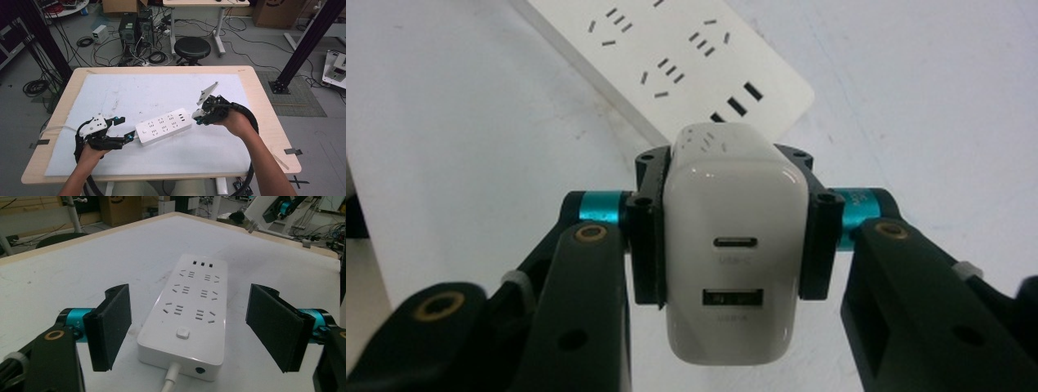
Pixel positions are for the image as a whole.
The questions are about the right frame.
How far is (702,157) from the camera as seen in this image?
0.08 m

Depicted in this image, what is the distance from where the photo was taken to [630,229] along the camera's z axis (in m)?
0.08

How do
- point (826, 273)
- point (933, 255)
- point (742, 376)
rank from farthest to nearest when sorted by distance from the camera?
point (742, 376) → point (826, 273) → point (933, 255)

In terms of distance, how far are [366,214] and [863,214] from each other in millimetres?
244

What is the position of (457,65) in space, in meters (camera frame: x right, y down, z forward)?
(-0.142, -0.079, 0.214)

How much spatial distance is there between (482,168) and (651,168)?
150 mm

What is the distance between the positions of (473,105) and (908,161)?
28.3cm

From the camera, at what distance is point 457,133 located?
0.677 feet

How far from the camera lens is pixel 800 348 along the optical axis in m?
0.21

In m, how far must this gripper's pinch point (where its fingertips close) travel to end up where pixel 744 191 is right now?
0.03

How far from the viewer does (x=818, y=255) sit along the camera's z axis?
0.09 metres

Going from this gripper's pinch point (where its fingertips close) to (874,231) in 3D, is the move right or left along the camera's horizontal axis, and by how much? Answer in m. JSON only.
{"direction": "right", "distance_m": 0.030}

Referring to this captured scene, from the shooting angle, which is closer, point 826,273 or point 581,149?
point 826,273

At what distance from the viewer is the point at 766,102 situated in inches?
8.03

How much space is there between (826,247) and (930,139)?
0.718ft

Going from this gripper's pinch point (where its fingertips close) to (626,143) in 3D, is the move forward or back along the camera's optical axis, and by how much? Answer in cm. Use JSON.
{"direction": "forward", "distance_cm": 10.7}

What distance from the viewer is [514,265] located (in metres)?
0.20

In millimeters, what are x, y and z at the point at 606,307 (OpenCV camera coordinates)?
(-13, 18, 56)

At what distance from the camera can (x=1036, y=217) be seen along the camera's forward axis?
0.25 metres

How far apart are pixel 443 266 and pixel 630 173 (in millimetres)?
114

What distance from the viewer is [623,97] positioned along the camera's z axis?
19.4 cm

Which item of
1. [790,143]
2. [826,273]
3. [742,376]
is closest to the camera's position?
[826,273]

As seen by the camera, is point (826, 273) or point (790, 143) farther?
point (790, 143)

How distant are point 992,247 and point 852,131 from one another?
12.4 centimetres

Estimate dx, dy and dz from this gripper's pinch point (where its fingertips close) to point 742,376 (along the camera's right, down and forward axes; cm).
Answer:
(2.0, 9.7, 9.1)

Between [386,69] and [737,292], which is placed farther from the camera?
[386,69]

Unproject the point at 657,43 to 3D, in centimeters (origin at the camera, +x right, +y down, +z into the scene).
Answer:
(-2.0, -8.7, 20.2)
